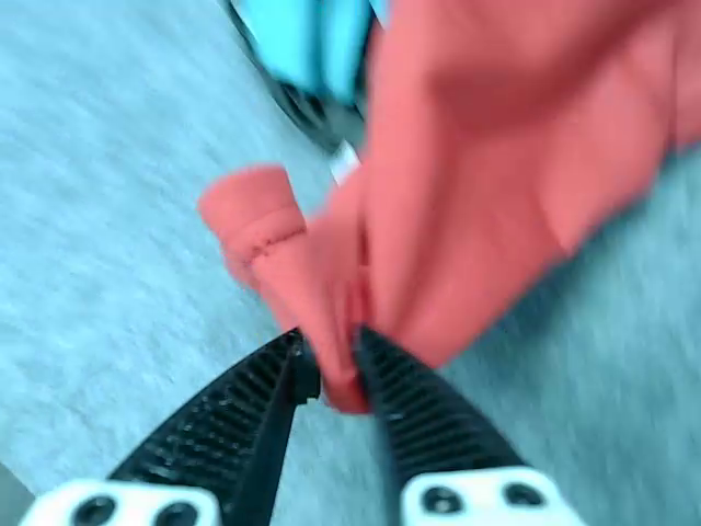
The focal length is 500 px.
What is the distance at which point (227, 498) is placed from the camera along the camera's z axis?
77mm

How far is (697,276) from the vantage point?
0.233 meters

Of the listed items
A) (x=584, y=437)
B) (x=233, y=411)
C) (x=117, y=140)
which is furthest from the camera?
(x=117, y=140)

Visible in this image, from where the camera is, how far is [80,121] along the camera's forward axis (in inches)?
11.82

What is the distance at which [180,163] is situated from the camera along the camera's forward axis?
0.284m

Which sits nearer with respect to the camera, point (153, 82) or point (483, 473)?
point (483, 473)

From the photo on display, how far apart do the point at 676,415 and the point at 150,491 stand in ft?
0.769

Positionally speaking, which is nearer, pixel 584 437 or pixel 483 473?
pixel 483 473

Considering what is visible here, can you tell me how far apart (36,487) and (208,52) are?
25.6cm

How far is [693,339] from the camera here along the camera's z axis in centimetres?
22.8

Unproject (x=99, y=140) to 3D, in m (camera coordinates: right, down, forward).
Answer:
(-0.141, -0.069, 0.296)

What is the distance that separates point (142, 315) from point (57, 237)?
0.072 metres

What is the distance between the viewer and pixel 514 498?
75mm

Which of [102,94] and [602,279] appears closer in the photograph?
[602,279]

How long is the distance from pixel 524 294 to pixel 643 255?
0.190ft

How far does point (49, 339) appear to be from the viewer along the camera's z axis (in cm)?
27.5

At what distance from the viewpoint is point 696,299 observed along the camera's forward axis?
231mm

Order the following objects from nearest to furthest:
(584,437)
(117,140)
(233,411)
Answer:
(233,411) → (584,437) → (117,140)

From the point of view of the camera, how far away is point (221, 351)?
0.847 feet

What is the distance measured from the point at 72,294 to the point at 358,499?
0.188 m

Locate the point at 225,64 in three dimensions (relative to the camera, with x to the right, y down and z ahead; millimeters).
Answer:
(-66, -113, 293)

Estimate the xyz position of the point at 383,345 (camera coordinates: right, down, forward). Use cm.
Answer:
(1.2, 2.2, 12.4)

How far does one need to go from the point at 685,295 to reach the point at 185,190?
0.845 ft
